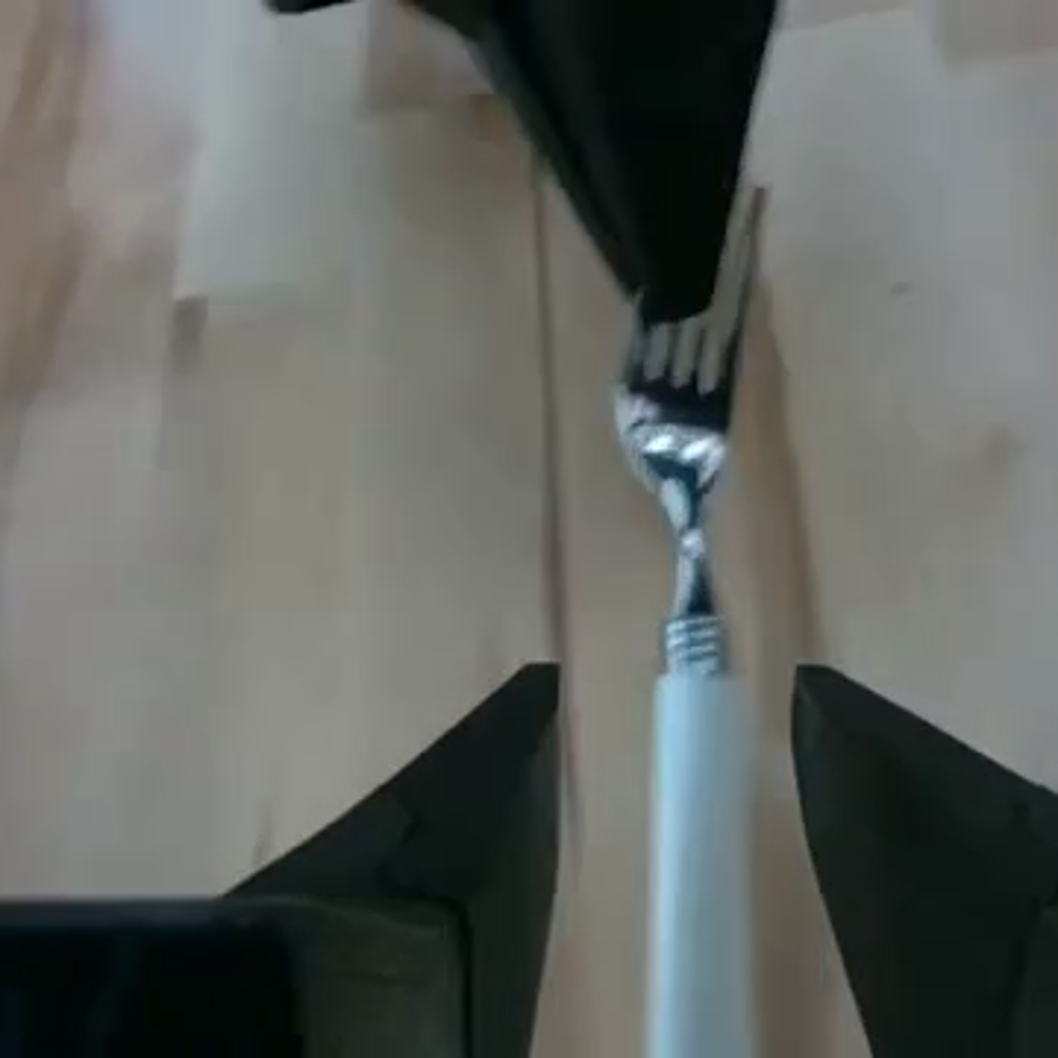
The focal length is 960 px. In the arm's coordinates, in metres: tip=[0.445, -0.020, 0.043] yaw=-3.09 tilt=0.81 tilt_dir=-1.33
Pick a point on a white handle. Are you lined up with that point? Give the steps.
White handle: pixel (697, 789)
Where the gripper would land if lowered vertically: (712, 772)
Gap right in the image ≈ -0.003 m
Gap up in the image ≈ -0.002 m
Image right, in the arm's axes = (cos(yaw), sin(yaw)) = (cos(-3.09), sin(-3.09)) = (-0.999, -0.052)
Image up, in the arm's axes = (-sin(yaw), cos(yaw)) = (0.052, -0.999)
Move = gap right · image right + gap up · image up = -0.003 · (-0.999, -0.052) + (-0.002) · (0.052, -0.999) = (0.003, 0.002) m
New position = tip + move = (0.445, -0.020) + (0.003, 0.002) = (0.448, -0.018) m
Distance to move = √(0.003² + 0.002²) = 0.004 m
Lined up (within 0.02 m)? 0.004 < 0.02, so yes
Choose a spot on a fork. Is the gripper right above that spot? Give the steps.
Fork: pixel (674, 398)
Where the gripper would land if lowered vertically: (712, 772)
Gap right in the image ≈ -0.003 m
Gap up in the image ≈ 0.065 m
Image right, in the arm's axes = (cos(yaw), sin(yaw)) = (cos(-3.09), sin(-3.09)) = (-0.999, -0.052)
Image up, in the arm's axes = (-sin(yaw), cos(yaw)) = (0.052, -0.999)
Move = gap right · image right + gap up · image up = -0.003 · (-0.999, -0.052) + 0.065 · (0.052, -0.999) = (0.006, -0.065) m
New position = tip + move = (0.445, -0.020) + (0.006, -0.065) = (0.451, -0.085) m
Distance to move = √(0.006² + (-0.065)²) = 0.065 m
Lined up (within 0.02 m)? 0.065 ≥ 0.02, so no
